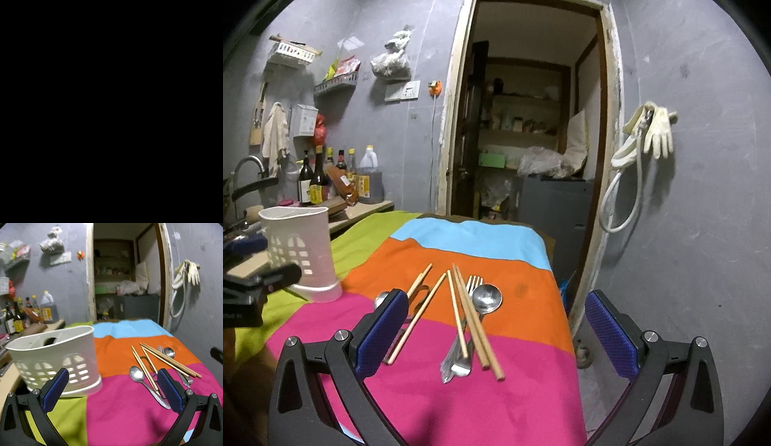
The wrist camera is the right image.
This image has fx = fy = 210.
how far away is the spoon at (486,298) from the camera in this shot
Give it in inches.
11.1
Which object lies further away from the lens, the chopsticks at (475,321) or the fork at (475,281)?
fork
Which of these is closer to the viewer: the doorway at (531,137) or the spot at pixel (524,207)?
spot at pixel (524,207)
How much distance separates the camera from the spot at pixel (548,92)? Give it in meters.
1.761
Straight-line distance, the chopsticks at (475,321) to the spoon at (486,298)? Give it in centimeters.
5.2
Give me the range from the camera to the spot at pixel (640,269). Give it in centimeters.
67.4
